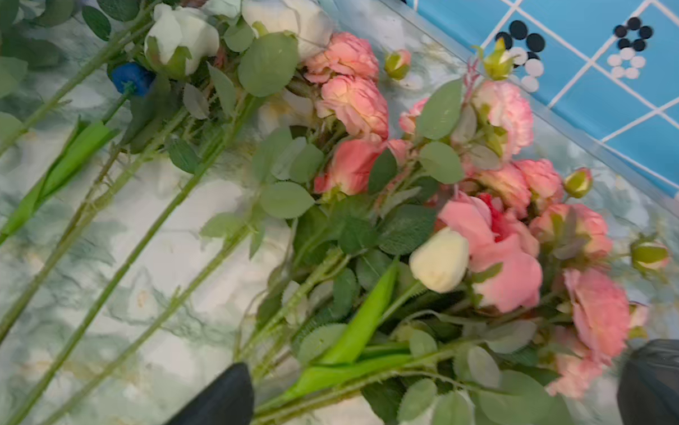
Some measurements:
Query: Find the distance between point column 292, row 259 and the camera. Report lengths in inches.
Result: 13.2 inches
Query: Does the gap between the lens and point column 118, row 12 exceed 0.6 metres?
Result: No
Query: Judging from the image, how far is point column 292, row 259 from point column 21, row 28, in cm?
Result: 32.2 centimetres
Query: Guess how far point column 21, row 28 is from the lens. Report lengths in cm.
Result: 40.3 centimetres
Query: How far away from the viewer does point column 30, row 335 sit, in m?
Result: 0.329 metres
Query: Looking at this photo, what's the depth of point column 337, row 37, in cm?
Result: 37.2 centimetres
